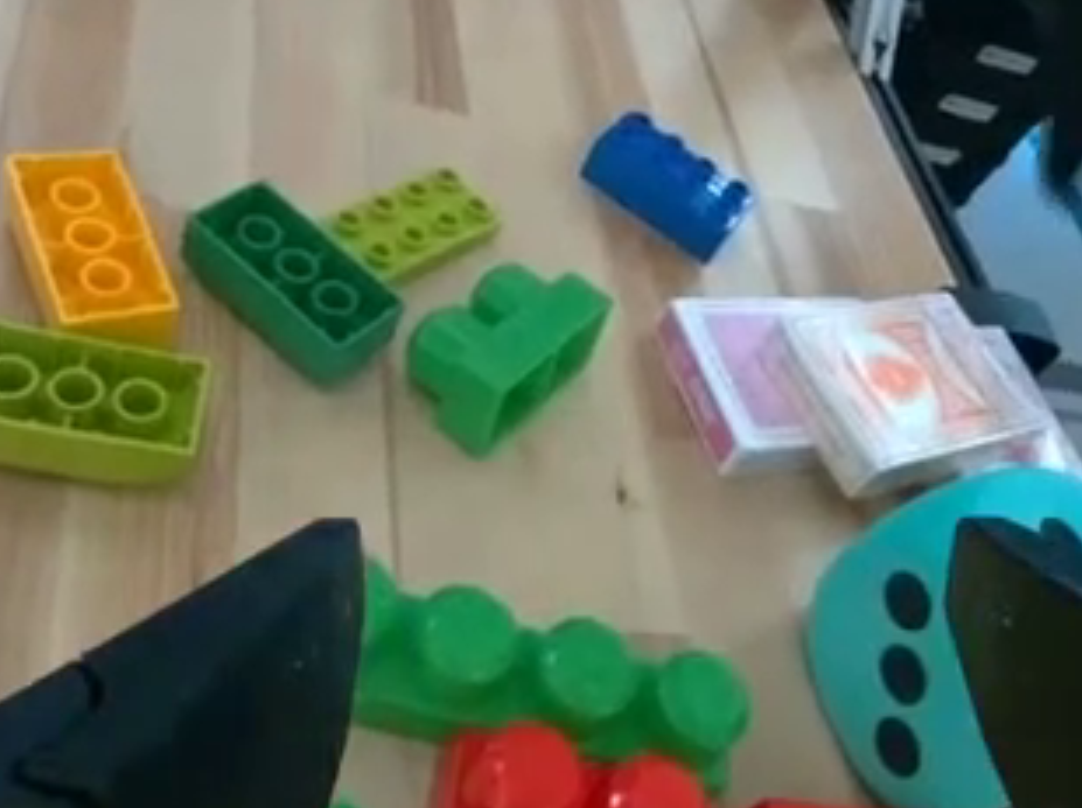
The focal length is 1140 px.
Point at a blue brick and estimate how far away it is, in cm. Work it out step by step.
Position in the image: (646, 169)
Opposite edges: (601, 140), (731, 229)
Span in the image = sqrt((731 - 601)^2 + (229 - 140)^2) = 158 px
True span ≈ 6.3 cm
Distance = focal length * true span / span in the image = 1140 * 6.3 / 158 = 45.5 cm
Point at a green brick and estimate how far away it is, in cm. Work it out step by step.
Position in the image: (61, 404)
Opposite edges: (55, 475), (80, 341)
Span in the image = sqrt((80 - 55)^2 + (475 - 341)^2) = 136 px
True span ≈ 3.7 cm
Distance = focal length * true span / span in the image = 1140 * 3.7 / 136 = 31.0 cm
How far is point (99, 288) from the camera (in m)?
0.323
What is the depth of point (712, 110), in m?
0.534
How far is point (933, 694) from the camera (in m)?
0.304
